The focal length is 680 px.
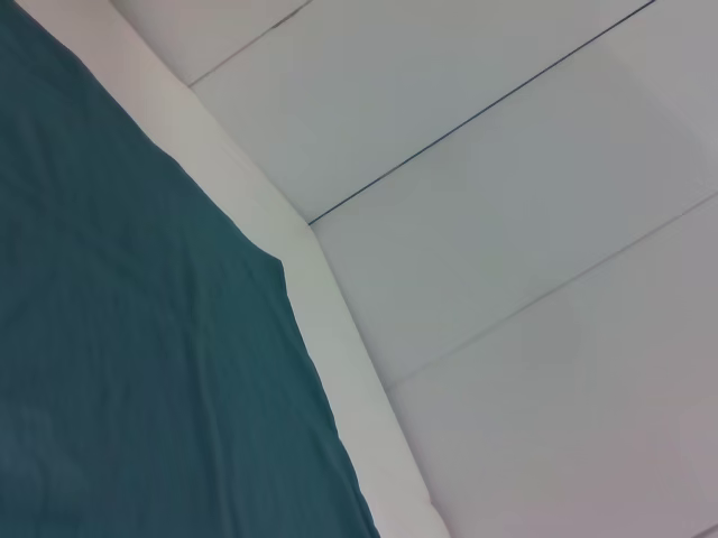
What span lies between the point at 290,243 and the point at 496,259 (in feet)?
1.12

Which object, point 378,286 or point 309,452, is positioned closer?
point 309,452

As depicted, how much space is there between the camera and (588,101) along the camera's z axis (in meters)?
1.17

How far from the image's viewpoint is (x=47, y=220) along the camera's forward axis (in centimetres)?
42.1

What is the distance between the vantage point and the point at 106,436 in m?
0.35

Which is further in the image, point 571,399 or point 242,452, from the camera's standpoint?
point 571,399

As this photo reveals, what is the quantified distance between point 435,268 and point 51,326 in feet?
2.80

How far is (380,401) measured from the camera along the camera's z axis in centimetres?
100.6

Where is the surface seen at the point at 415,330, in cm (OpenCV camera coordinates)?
(10.5, 9.3, 112.2)

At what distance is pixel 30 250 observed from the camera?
0.39 meters

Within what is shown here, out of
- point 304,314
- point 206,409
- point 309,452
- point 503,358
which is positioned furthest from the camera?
point 503,358

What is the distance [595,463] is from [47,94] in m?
0.77

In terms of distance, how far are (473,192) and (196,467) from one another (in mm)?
879

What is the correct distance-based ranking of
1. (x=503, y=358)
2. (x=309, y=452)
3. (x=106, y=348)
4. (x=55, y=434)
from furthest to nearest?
(x=503, y=358)
(x=309, y=452)
(x=106, y=348)
(x=55, y=434)

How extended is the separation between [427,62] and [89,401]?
91.2 cm

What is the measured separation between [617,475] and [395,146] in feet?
2.16

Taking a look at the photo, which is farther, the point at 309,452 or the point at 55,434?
the point at 309,452

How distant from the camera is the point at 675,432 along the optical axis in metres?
0.88

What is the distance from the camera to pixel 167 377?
44.6 cm

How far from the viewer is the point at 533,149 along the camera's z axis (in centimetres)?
117.8

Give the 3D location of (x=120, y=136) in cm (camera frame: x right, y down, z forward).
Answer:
(-20.6, -12.3, 61.4)

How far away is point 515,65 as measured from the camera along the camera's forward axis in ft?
3.92

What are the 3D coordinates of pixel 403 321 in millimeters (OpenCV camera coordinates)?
(86, 79, 1140)
